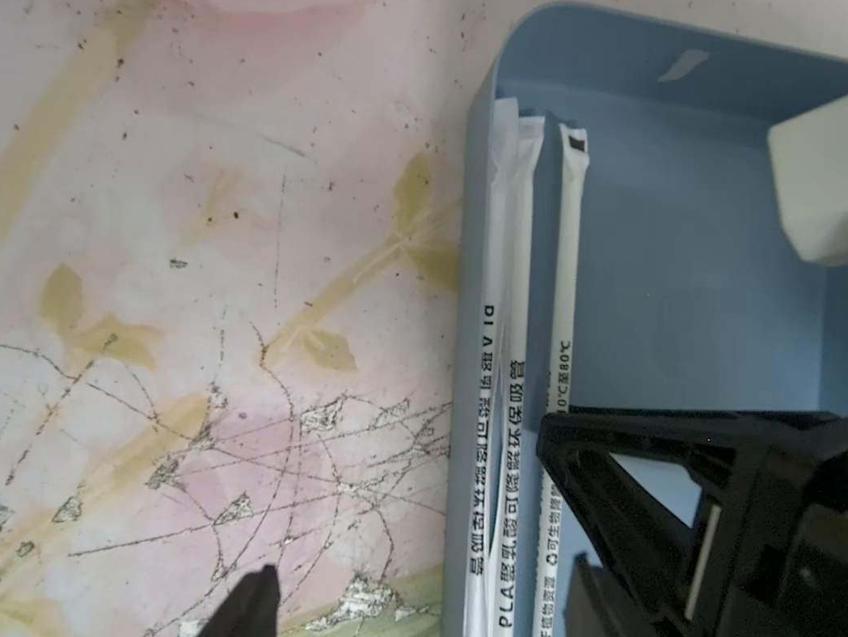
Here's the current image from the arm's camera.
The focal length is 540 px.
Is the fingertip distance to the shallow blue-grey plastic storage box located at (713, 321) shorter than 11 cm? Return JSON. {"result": false}
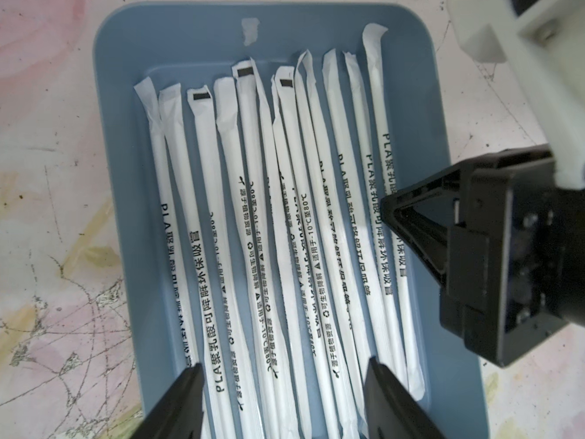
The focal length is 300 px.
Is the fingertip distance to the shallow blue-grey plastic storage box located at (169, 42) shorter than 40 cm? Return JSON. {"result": true}
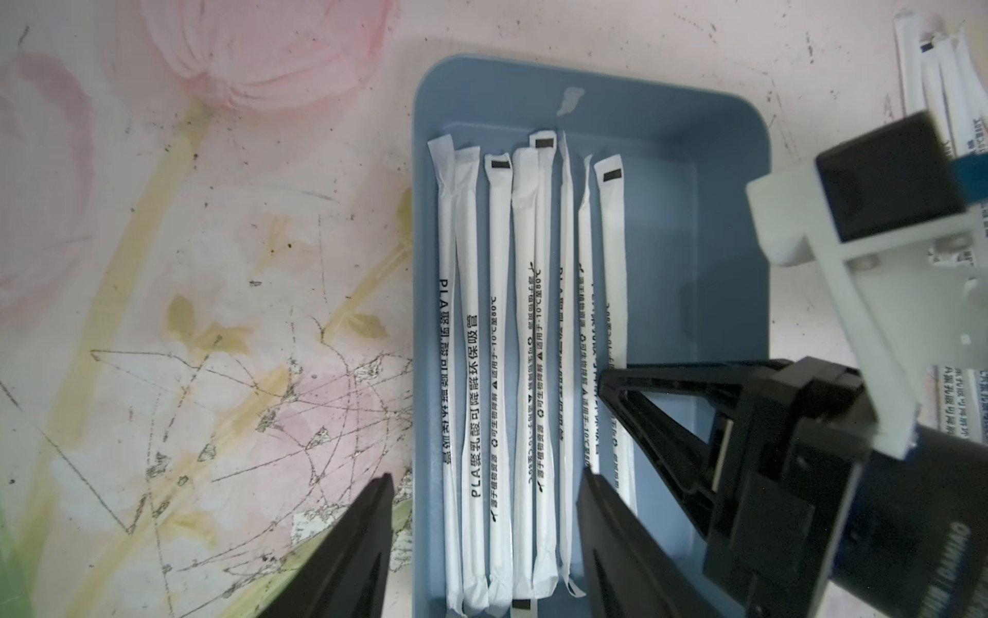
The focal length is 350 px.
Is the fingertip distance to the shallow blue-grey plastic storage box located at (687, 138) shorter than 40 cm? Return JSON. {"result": true}
